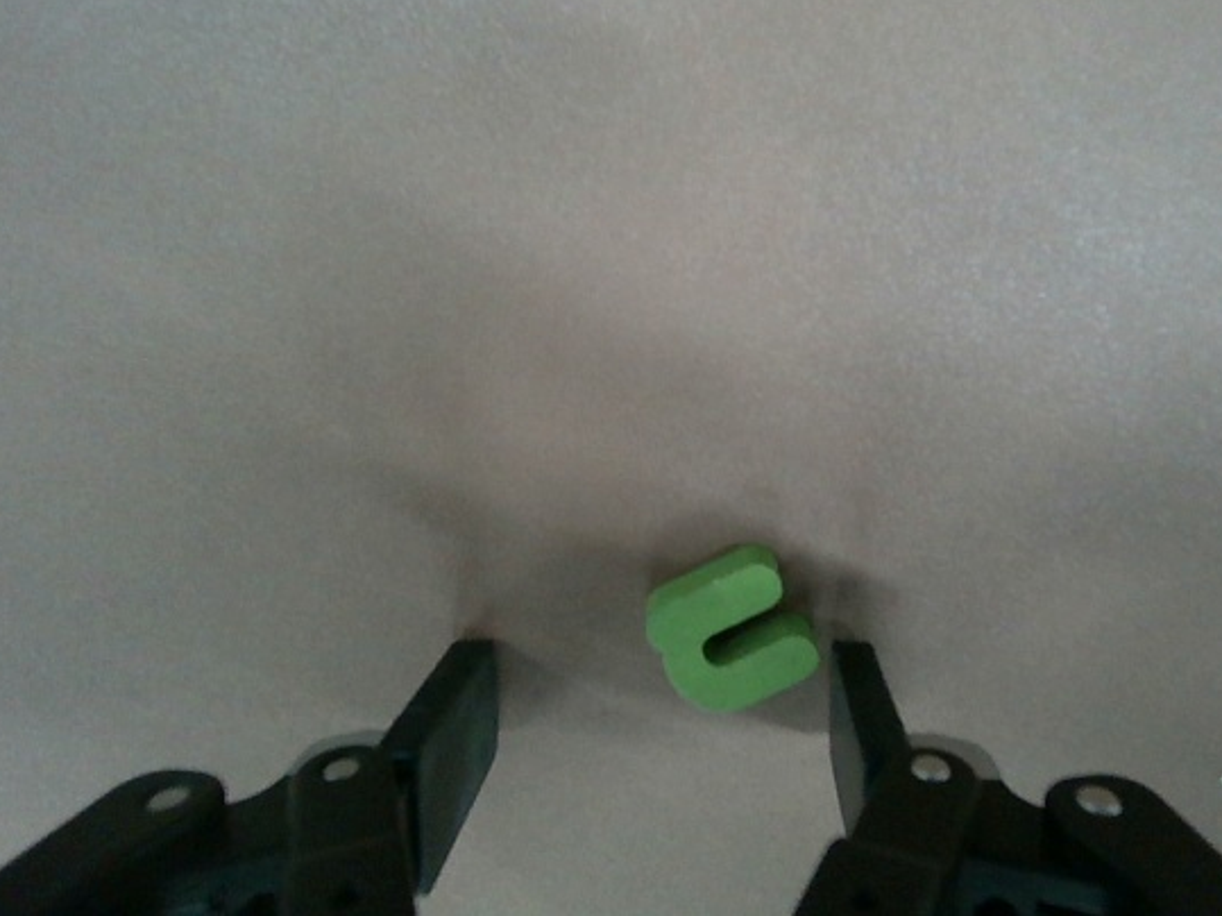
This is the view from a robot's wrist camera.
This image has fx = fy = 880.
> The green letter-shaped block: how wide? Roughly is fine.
2 cm
